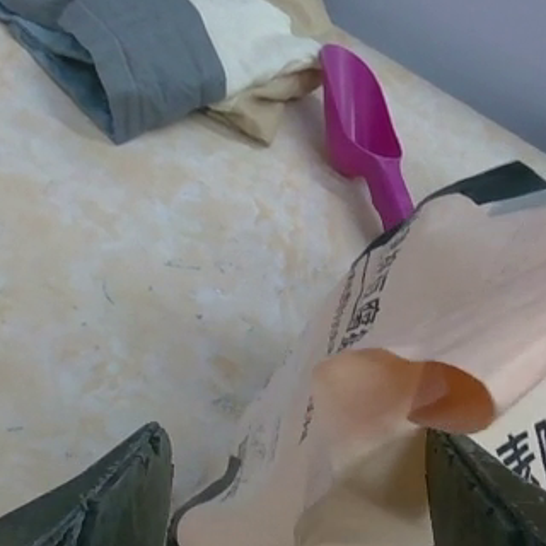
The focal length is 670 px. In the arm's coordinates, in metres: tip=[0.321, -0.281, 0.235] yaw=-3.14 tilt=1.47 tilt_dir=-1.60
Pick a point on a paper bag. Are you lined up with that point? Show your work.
Paper bag: pixel (516, 328)
Where the gripper would land if lowered vertically: (273, 478)
Offset right in the image: about 0.024 m
Offset up in the image: about 0.002 m
Image right, in the arm's axes = (cos(yaw), sin(yaw)) = (cos(-3.14), sin(-3.14)) = (-1.000, -0.002)
Image up, in the arm's axes = (-sin(yaw), cos(yaw)) = (0.002, -1.000)
Move = offset right * image right + offset up * image up = 0.024 * (-1.000, -0.002) + 0.002 * (0.002, -1.000) = (-0.024, -0.002) m
Goal = tip + move = (0.321, -0.281) + (-0.024, -0.002) = (0.297, -0.283) m
Length of the move = sqrt((-0.024)^2 + (-0.002)^2) = 0.024 m
Lined up (within 0.02 m)? 0.024 >= 0.02, so no
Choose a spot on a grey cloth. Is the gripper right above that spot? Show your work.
Grey cloth: pixel (121, 43)
Where the gripper would land if lowered vertically: (273, 478)
Offset right in the image: about -0.081 m
Offset up in the image: about 0.352 m
Image right, in the arm's axes = (cos(yaw), sin(yaw)) = (cos(-3.14), sin(-3.14)) = (-1.000, -0.002)
Image up, in the arm's axes = (-sin(yaw), cos(yaw)) = (0.002, -1.000)
Move = offset right * image right + offset up * image up = -0.081 * (-1.000, -0.002) + 0.352 * (0.002, -1.000) = (0.082, -0.352) m
Goal = tip + move = (0.321, -0.281) + (0.082, -0.352) = (0.403, -0.633) m
Length of the move = sqrt(0.082^2 + (-0.352)^2) = 0.361 m
Lined up (within 0.02 m)? 0.361 >= 0.02, so no
